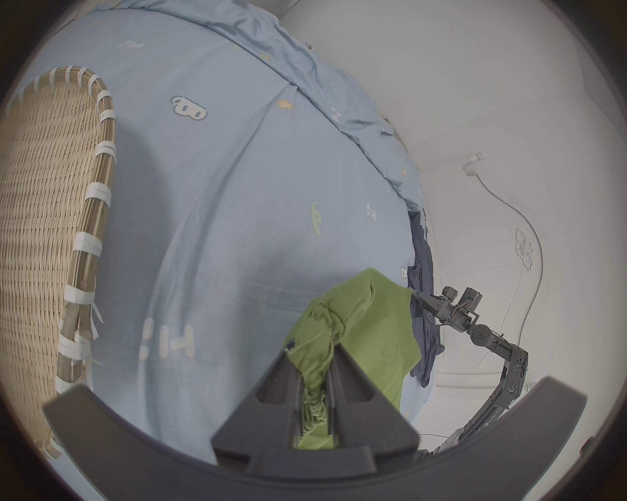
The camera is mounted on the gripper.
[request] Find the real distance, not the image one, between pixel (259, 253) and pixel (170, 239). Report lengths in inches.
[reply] approx. 3.4 in
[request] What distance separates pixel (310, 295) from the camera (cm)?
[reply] approx. 21.3 cm
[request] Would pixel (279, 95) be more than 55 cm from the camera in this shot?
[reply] no
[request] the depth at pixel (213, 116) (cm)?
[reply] approx. 15.8 cm
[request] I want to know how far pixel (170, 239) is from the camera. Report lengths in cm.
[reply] approx. 11.5 cm
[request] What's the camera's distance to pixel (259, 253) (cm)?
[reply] approx. 17.5 cm
